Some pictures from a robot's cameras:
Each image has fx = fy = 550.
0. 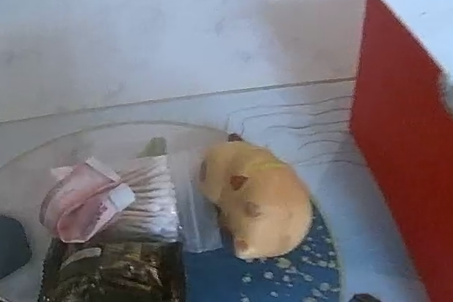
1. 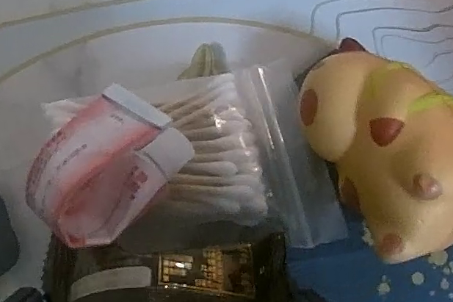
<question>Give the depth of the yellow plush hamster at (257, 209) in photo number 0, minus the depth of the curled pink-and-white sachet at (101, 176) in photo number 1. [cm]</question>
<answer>10.5 centimetres</answer>
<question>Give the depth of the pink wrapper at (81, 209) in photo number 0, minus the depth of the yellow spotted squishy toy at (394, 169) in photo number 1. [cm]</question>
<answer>13.3 centimetres</answer>
